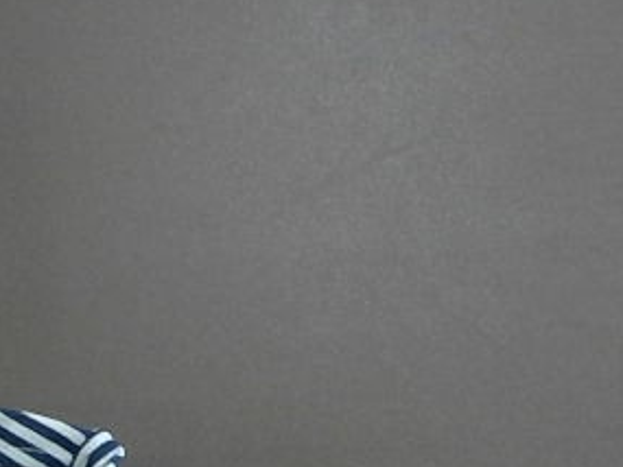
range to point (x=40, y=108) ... 31.1 centimeters
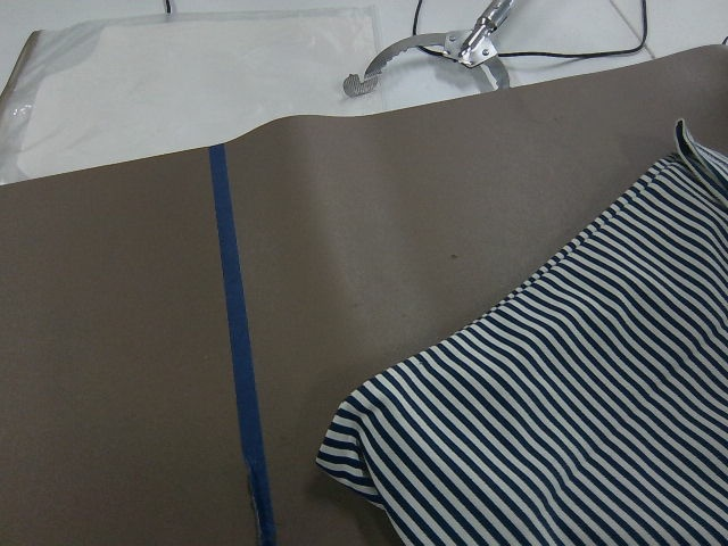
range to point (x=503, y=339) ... 24.9 centimeters
